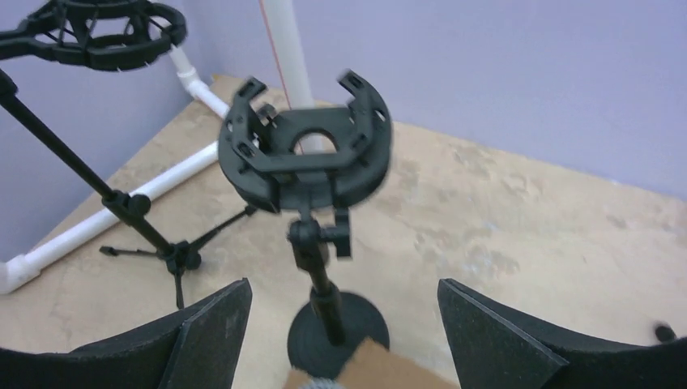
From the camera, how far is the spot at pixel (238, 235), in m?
I'd say 0.472m.

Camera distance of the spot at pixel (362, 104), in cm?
Around 20.0cm.

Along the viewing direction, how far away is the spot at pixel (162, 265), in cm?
I'd say 45.3cm.

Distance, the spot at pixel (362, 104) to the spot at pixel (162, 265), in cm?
approx 38.3cm

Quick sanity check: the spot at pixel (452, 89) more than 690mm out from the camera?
No.

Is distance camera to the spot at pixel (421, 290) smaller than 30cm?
No.

